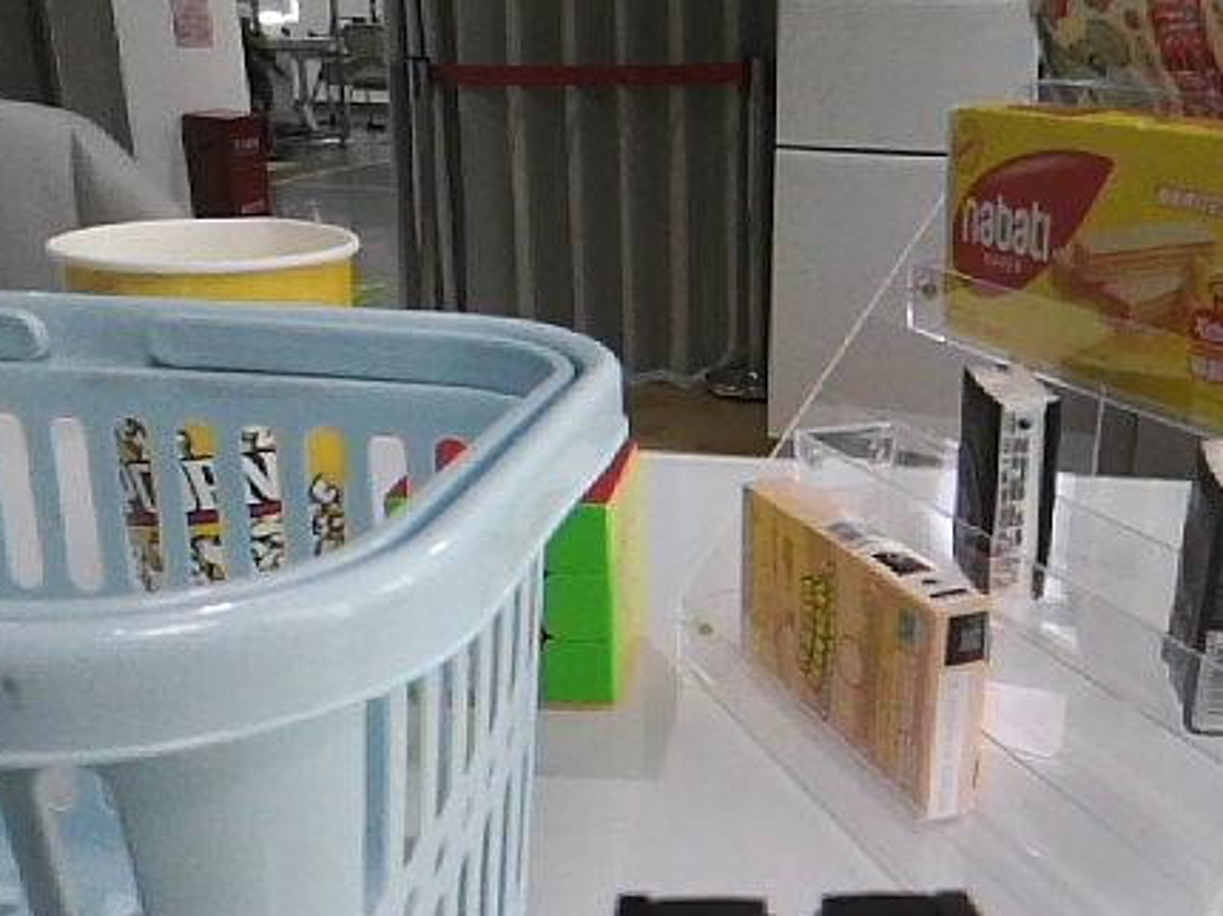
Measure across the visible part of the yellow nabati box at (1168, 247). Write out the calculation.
Physical span ≈ 9.1 cm
Endpoints: (1154, 401), (1181, 121)
Span in pixels = √((1181 − 1154)² + (401 − 121)²) = 281 px
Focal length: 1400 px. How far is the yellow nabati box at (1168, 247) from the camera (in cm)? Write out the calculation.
Distance from the camera = focal length × physical span / span in pixels = 1400 × 9.1 / 281 = 45.3 cm
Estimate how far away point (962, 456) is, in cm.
51.9
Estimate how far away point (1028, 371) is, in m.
0.51
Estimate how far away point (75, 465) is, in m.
0.42
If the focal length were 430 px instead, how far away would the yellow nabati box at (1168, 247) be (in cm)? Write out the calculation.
Distance from the camera = focal length × physical span / span in pixels = 430 × 9.1 / 281 = 13.9 cm
